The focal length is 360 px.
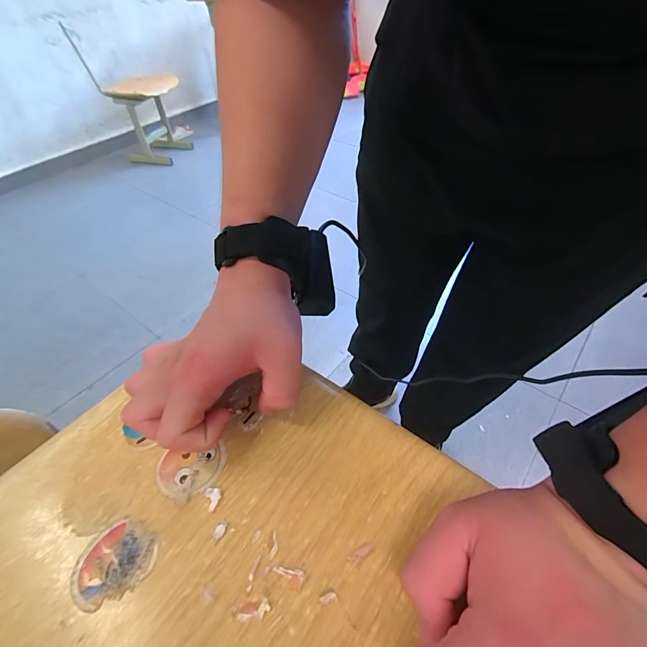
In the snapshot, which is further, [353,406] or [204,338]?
[353,406]

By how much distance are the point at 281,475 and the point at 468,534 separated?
0.375 ft

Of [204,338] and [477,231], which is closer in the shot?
[204,338]

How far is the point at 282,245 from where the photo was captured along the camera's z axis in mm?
257

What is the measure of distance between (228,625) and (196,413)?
0.356 ft

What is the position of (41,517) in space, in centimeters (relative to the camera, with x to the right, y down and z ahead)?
(-17.4, 11.9, 22.2)

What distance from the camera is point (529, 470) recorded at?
0.962m

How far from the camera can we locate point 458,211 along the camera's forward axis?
1.423 ft

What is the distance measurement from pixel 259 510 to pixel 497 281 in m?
0.360

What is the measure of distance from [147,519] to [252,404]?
0.094m

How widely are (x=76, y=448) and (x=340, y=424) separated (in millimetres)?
186

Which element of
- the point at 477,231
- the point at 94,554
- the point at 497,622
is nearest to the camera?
the point at 497,622

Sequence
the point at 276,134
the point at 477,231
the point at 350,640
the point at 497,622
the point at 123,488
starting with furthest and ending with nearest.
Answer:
1. the point at 477,231
2. the point at 276,134
3. the point at 123,488
4. the point at 350,640
5. the point at 497,622

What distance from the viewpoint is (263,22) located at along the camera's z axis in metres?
0.246

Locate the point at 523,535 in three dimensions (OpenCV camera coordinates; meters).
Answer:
(0.087, 0.092, 0.157)

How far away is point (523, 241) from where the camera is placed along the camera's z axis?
0.396 m

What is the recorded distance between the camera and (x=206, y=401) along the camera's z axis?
0.222 metres

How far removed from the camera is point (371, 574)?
0.635 ft

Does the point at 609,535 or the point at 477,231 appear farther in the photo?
the point at 477,231

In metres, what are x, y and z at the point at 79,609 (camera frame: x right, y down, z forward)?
(-0.129, 0.151, 0.190)

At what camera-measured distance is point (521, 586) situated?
14.3 cm

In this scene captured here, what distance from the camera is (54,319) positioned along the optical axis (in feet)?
5.479

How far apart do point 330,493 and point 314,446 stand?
0.032m
